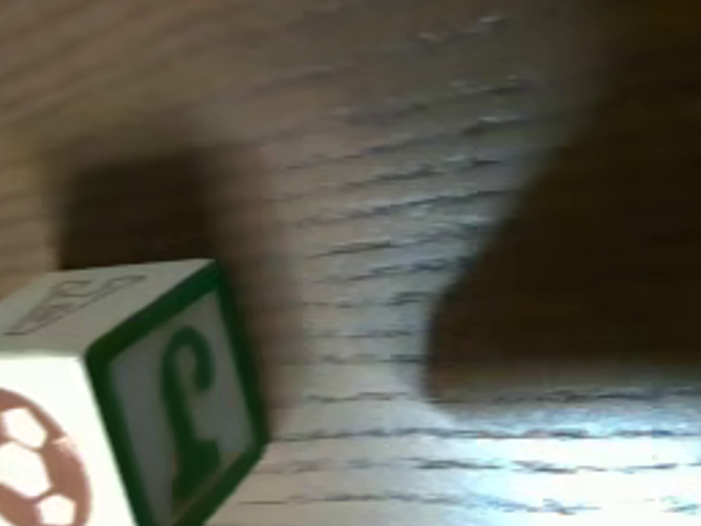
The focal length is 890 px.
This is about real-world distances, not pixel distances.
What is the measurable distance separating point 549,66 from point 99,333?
0.056 metres

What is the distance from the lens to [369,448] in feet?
0.388

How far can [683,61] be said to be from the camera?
0.285ft

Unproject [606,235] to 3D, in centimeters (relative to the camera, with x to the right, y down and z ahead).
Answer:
(2.7, -0.3, 9.6)

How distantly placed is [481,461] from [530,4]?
0.181ft

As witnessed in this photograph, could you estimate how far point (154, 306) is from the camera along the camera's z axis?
104mm

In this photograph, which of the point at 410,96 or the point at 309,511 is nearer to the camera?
the point at 410,96

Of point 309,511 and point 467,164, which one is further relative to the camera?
point 309,511

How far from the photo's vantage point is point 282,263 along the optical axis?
0.371 ft

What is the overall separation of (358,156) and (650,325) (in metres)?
0.037

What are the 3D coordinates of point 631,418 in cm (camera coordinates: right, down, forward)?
(3.2, 1.8, 10.2)

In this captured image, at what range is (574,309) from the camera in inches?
3.93

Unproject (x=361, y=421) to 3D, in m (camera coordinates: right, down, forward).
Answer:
(0.001, 0.021, 0.117)

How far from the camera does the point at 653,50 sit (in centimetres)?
8.8

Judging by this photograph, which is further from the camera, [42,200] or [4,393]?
[42,200]

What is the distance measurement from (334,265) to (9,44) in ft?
0.179

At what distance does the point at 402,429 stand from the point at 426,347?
0.51 inches

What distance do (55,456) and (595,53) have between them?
73 mm

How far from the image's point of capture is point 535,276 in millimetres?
100

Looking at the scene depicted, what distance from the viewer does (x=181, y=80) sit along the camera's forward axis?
11.0cm

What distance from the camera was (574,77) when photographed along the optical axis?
91 millimetres
